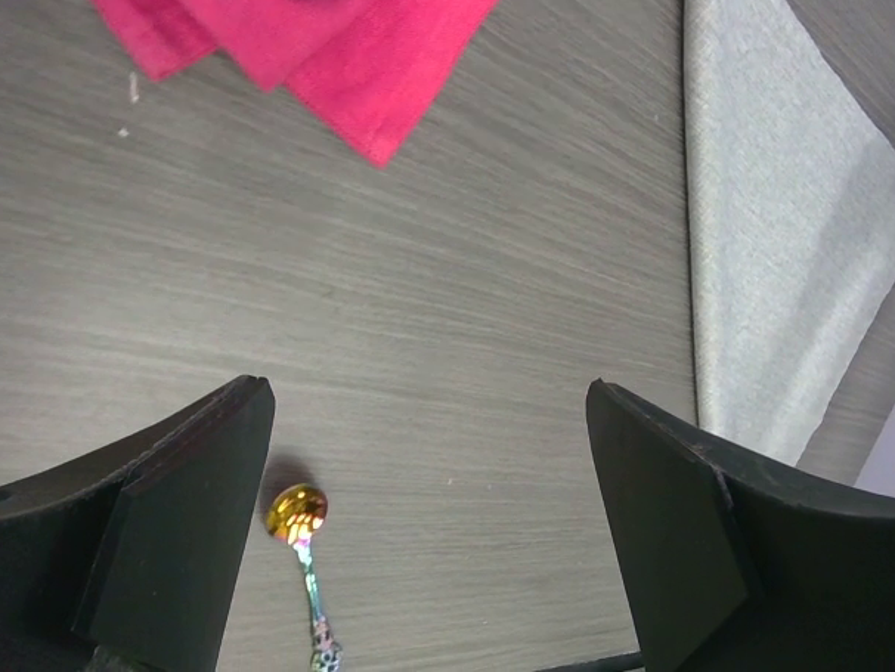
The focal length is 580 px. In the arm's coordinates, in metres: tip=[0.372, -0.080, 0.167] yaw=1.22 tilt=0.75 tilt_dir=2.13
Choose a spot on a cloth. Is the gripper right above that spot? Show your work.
Cloth: at (799, 188)
Where the gripper would land: (271, 273)
Error right in the picture: about 0.417 m
Error up in the picture: about 0.024 m
Picture right, in the arm's axes = (cos(yaw), sin(yaw)) = (cos(1.22), sin(1.22)) = (0.344, 0.939)
Picture up, in the arm's axes = (-sin(yaw), cos(yaw)) = (-0.939, 0.344)
Move = error right * picture right + error up * picture up = 0.417 * (0.344, 0.939) + 0.024 * (-0.939, 0.344) = (0.121, 0.400) m
Target = tip + move = (0.372, -0.080) + (0.121, 0.400) = (0.493, 0.320) m
Length of the move = sqrt(0.121^2 + 0.400^2) = 0.418 m
Lined up (within 0.02 m)? 0.418 >= 0.02, so no
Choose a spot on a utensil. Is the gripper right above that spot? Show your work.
Utensil: at (300, 508)
Where the gripper would land: (271, 273)
Error right in the picture: about 0.001 m
Error up in the picture: about -0.121 m
Picture right, in the arm's axes = (cos(yaw), sin(yaw)) = (cos(1.22), sin(1.22)) = (0.344, 0.939)
Picture up, in the arm's axes = (-sin(yaw), cos(yaw)) = (-0.939, 0.344)
Move = error right * picture right + error up * picture up = 0.001 * (0.344, 0.939) + (-0.121) * (-0.939, 0.344) = (0.114, -0.041) m
Target = tip + move = (0.372, -0.080) + (0.114, -0.041) = (0.486, -0.121) m
Length of the move = sqrt(0.114^2 + (-0.041)^2) = 0.121 m
Lined up (within 0.02 m)? 0.121 >= 0.02, so no
